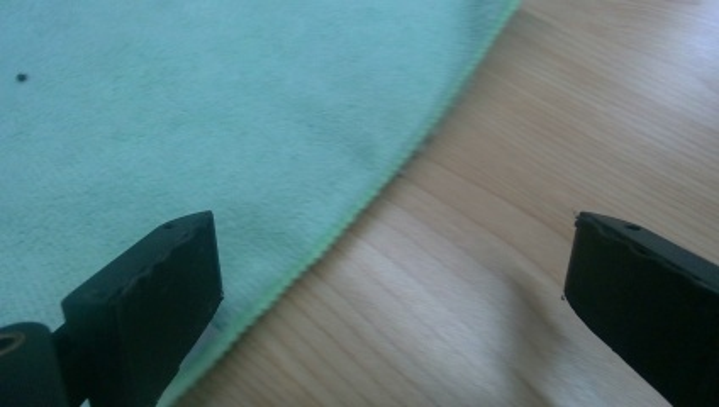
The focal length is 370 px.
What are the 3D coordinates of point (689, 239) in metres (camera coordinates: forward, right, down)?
(0.116, 0.105, 0.012)

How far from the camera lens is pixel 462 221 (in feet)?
0.402

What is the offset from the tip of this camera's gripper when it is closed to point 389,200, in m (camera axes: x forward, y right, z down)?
(0.015, 0.002, -0.007)

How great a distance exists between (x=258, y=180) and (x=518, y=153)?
0.095 m

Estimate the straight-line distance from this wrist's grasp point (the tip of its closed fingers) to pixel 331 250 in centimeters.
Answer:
2.1

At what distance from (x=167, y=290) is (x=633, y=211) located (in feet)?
0.454

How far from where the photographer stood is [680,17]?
6.56 inches

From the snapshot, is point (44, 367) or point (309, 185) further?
point (309, 185)

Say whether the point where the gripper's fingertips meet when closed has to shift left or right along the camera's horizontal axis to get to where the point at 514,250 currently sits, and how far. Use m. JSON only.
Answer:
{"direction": "right", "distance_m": 0.041}

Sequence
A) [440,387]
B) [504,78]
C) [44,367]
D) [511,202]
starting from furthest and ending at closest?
[504,78]
[511,202]
[440,387]
[44,367]

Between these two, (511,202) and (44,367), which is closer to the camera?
(44,367)

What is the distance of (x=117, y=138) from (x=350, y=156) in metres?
0.093

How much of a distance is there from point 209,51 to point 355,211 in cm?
10.6

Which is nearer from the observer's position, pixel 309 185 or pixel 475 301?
pixel 475 301

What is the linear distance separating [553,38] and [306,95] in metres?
0.113

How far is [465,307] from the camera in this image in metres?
0.109

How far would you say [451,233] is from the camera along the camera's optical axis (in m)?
0.121

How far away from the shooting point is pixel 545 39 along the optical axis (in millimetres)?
163

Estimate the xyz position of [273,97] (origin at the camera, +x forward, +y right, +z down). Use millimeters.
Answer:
(152, -35, -43)

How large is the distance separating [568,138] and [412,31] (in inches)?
3.25

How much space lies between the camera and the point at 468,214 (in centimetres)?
12.4

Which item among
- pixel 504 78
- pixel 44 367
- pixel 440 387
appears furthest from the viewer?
pixel 504 78

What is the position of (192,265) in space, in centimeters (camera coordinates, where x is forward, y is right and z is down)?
(7.5, -3.4, 1.3)

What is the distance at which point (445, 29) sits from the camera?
0.551 ft

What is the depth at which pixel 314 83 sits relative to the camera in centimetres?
15.5

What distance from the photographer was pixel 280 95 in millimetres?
152

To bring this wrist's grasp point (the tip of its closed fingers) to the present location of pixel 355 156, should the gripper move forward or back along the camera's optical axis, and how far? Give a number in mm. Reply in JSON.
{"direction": "forward", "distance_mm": 24}
